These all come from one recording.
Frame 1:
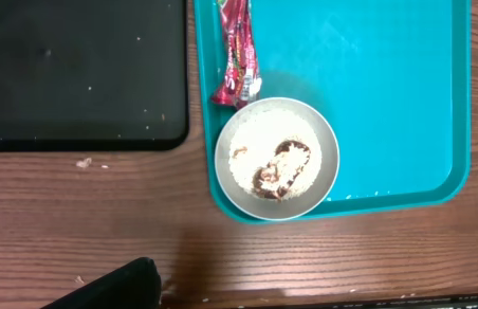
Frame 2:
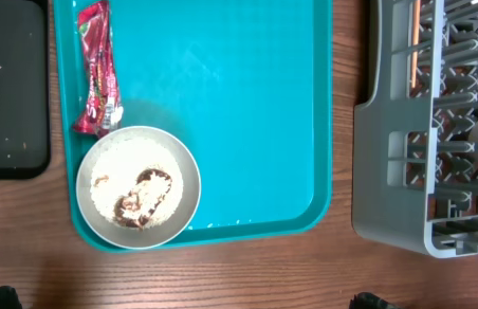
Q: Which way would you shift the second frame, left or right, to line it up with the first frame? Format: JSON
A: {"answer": "right"}
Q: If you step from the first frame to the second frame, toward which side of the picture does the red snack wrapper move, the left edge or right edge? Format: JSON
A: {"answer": "left edge"}
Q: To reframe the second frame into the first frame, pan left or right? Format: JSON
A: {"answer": "left"}
